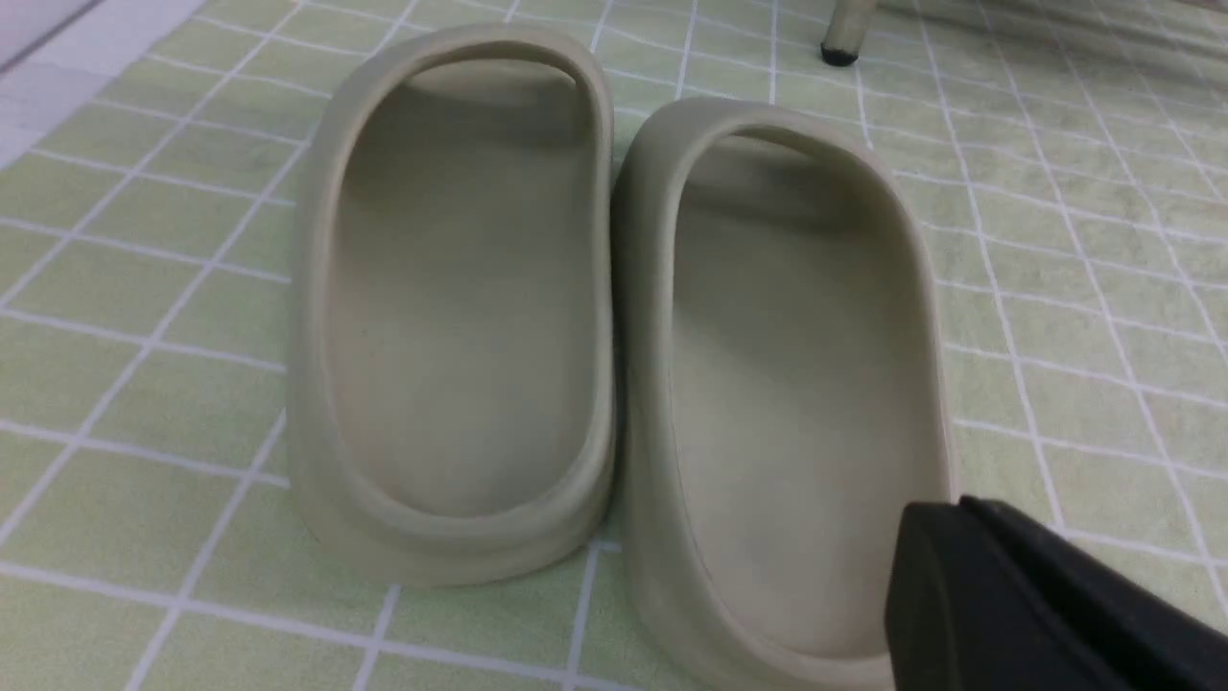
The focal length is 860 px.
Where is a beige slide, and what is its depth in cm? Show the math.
Pixel: (449, 406)
Opposite edges: (295, 304), (610, 304)
Size in pixels = 610 - 295 = 315 px
Physical size ≈ 8.7 cm
Depth = focal length · physical size / size in pixels = 860 · 8.7 / 315 = 23.8 cm
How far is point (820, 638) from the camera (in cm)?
21.0
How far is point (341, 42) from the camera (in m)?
0.41
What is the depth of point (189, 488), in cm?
23.1
